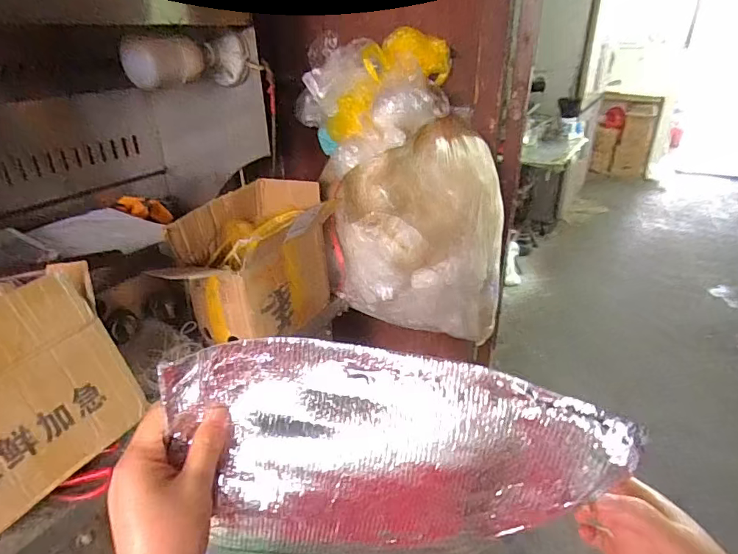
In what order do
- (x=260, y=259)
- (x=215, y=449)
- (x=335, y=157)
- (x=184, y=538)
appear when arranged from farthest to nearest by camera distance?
(x=335, y=157) → (x=260, y=259) → (x=215, y=449) → (x=184, y=538)

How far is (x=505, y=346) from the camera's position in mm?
2199

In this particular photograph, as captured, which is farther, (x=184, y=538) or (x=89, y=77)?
(x=89, y=77)

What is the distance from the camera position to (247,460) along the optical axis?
0.924 ft

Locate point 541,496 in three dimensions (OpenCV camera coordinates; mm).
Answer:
(108, 138, 291)

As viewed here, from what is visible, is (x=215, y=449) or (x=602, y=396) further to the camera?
(x=602, y=396)

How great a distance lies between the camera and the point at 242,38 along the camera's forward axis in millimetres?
872

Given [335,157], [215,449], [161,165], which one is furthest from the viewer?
[161,165]

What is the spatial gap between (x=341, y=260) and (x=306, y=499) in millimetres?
713

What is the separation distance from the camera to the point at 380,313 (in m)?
1.034

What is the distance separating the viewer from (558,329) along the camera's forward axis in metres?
2.389

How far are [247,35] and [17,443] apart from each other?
0.746 metres

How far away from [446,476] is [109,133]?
41.78 inches

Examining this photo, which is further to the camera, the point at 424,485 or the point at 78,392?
the point at 78,392

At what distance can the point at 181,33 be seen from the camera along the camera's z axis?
2.545 ft

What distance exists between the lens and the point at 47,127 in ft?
3.005

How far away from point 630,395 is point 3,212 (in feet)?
7.373

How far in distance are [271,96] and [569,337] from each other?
6.515 ft

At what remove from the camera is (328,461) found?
0.280 m

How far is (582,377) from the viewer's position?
7.060 feet

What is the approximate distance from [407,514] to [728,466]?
191.8 centimetres

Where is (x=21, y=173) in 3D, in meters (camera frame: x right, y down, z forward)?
(-0.671, -0.199, 0.899)

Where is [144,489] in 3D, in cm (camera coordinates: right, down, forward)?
(-11.8, 11.2, 24.5)
